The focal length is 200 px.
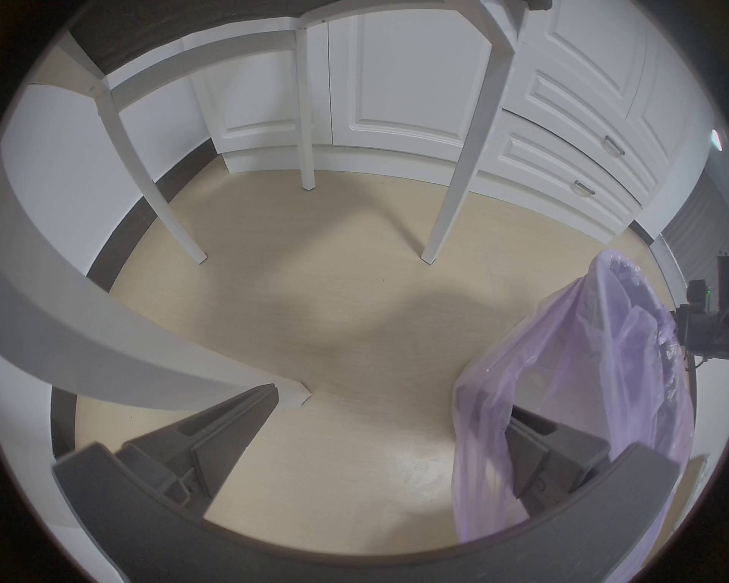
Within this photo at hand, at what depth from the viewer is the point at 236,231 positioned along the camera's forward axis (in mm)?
408

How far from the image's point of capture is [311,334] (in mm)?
299

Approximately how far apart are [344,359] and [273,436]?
0.499 ft

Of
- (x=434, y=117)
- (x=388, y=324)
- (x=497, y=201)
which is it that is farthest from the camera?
(x=497, y=201)

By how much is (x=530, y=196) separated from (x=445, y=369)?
63.1 cm

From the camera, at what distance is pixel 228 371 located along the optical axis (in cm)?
10.6

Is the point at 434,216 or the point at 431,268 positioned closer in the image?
the point at 431,268

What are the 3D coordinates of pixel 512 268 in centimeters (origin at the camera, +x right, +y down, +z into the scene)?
(34.3, -5.6, 38.8)

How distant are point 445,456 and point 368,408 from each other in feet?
0.44

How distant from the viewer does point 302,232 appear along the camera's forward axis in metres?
0.41

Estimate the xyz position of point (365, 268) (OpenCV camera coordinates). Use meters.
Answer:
(0.003, -0.045, 0.365)

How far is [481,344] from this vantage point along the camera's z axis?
0.982 feet

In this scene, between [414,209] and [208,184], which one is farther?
[208,184]

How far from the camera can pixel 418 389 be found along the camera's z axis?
0.26 m

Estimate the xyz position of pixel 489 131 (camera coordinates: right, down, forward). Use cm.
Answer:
(14.0, -18.0, 15.7)

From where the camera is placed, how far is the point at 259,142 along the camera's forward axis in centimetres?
44.9

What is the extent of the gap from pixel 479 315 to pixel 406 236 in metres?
0.22

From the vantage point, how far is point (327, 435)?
228 millimetres

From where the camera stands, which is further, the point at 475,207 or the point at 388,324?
the point at 475,207

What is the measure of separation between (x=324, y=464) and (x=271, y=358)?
6.71 inches

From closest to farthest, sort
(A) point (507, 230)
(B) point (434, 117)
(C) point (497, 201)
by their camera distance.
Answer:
1. (B) point (434, 117)
2. (A) point (507, 230)
3. (C) point (497, 201)

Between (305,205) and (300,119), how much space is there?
20.2cm

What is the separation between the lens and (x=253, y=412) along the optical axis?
6.9cm
